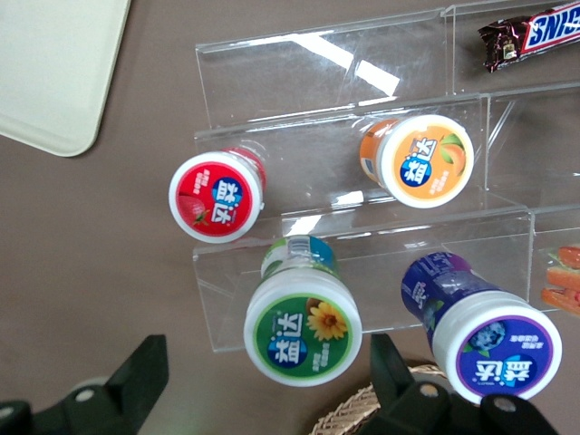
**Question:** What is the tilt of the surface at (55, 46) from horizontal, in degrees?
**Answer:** 0

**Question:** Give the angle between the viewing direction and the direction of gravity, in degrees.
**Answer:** 13

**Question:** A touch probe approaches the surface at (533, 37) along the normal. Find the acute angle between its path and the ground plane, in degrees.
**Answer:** 79

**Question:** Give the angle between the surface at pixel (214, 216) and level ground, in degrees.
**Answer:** 3

